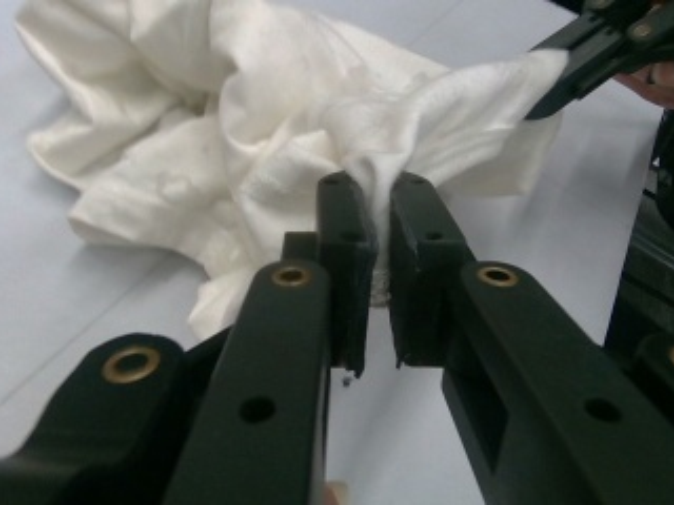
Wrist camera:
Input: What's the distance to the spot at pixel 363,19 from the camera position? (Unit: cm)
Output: 35.8 centimeters.
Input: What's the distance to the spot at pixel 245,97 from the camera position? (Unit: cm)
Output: 16.6 centimeters.
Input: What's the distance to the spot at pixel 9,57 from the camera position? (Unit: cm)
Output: 25.3 centimeters.
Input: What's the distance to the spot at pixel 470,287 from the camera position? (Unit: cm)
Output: 7.6 centimeters.
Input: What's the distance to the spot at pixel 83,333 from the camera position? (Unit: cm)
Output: 18.2 centimeters.
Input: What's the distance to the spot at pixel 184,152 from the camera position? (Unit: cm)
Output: 19.4 centimeters.
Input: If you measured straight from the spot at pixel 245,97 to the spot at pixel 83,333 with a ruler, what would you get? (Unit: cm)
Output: 11.4 centimeters.
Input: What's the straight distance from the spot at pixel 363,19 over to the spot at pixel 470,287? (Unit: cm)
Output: 33.9 centimeters.
